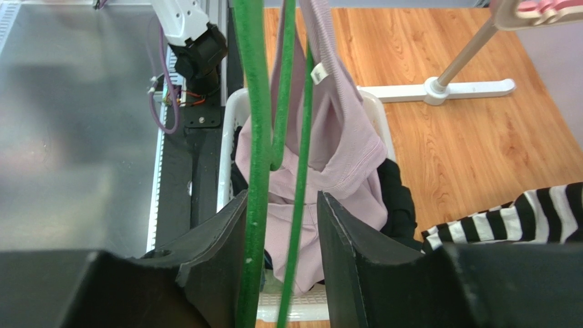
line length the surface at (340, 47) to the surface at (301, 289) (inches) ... 21.4
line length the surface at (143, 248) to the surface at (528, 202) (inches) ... 23.0
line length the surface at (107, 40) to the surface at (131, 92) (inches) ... 6.5
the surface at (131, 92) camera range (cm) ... 59.7
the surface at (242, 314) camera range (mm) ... 109
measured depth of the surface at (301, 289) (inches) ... 15.3
